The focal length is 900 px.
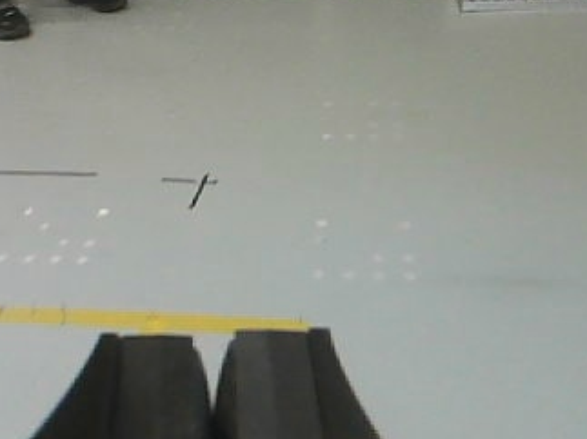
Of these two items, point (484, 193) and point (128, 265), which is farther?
point (484, 193)

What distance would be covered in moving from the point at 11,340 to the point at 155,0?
1575mm

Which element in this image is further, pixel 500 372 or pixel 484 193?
pixel 484 193

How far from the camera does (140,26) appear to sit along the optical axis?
2.59 meters

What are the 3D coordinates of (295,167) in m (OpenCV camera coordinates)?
(0.004, -0.110, 1.894)

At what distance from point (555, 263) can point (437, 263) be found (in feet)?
0.65

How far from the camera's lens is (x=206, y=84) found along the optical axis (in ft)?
7.39

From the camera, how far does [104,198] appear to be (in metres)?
1.82

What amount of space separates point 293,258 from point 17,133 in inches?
32.53

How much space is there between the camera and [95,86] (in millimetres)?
2267

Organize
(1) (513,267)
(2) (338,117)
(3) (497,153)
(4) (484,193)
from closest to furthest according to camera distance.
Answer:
1. (1) (513,267)
2. (4) (484,193)
3. (3) (497,153)
4. (2) (338,117)

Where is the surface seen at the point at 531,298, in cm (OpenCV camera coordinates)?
(38.9, 12.8, 152.9)

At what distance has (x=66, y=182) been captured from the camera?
187.0 centimetres

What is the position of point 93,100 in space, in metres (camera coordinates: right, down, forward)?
(-0.500, -0.298, 2.195)

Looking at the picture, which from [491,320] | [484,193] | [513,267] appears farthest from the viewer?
[484,193]

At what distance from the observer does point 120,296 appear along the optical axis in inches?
61.01

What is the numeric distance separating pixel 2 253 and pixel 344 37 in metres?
1.20

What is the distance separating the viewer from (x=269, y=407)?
4.80 inches

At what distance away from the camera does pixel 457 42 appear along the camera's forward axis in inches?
94.55

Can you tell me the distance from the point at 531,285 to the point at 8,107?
1.32 m

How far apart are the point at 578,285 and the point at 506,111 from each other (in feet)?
2.07

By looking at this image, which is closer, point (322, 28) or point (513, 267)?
point (513, 267)

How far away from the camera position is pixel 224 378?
15.5 centimetres
